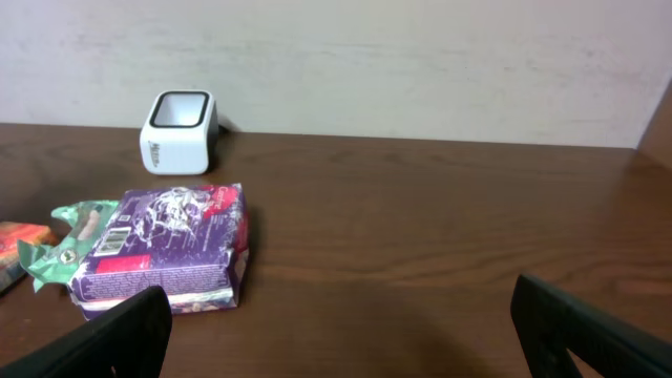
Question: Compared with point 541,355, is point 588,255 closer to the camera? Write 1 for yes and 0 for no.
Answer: 0

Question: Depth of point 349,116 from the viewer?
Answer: Around 0.598 m

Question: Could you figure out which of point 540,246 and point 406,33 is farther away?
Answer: Point 406,33

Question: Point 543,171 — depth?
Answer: Around 0.526 m

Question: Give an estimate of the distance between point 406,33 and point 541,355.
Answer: Around 0.531 m

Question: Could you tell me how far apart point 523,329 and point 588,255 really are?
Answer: Around 0.353 m

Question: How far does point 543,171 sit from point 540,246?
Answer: Around 0.204 m

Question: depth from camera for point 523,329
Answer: Around 0.090 m

